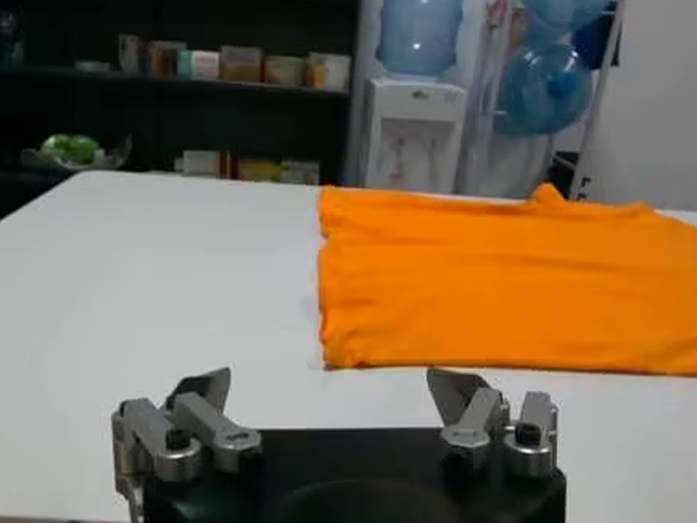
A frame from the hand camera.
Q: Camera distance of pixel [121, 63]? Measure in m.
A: 1.90 meters
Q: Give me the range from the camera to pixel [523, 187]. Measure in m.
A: 2.22 meters
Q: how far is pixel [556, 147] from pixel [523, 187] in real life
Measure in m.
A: 0.20 meters
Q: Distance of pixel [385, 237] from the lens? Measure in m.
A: 0.61 meters
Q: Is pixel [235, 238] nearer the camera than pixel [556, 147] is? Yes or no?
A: yes
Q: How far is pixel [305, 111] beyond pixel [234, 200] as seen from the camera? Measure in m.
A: 1.34 meters
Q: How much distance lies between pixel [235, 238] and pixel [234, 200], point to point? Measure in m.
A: 0.14 meters
